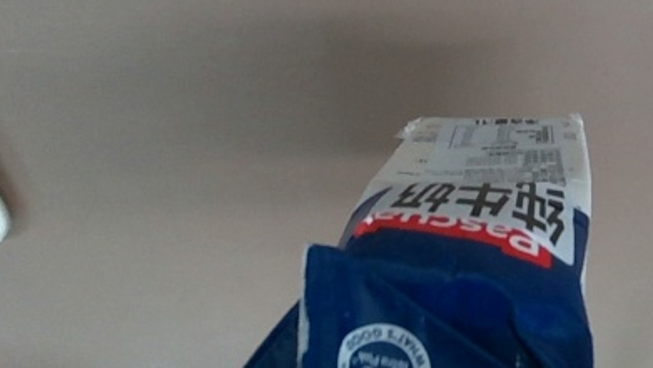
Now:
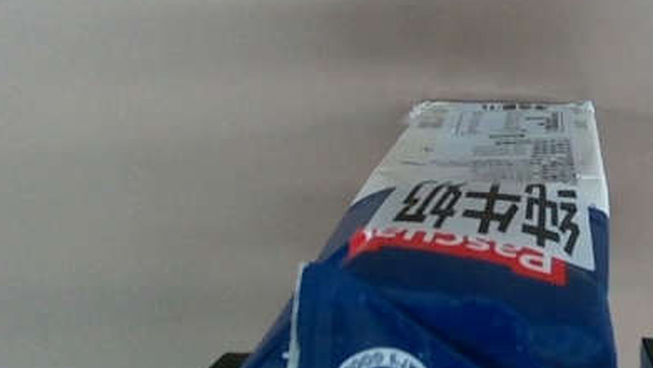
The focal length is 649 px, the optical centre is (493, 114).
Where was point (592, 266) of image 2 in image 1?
moved
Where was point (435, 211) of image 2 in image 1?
moved
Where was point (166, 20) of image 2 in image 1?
[383, 20]
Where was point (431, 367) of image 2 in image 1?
moved
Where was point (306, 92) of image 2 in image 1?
[472, 60]
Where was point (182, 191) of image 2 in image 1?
[390, 122]
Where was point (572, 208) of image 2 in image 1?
moved
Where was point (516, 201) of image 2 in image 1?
moved
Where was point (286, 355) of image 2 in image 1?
on the gripper
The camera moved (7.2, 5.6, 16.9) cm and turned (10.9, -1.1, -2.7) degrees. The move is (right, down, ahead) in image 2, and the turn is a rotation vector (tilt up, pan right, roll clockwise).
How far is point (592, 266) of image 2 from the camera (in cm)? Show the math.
Same point in image 1: it moved, so can't triangulate
Depth by eye ≈ 13.6 cm
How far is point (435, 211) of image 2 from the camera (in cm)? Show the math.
Same point in image 1: it moved, so can't triangulate
Depth by eye ≈ 15.4 cm
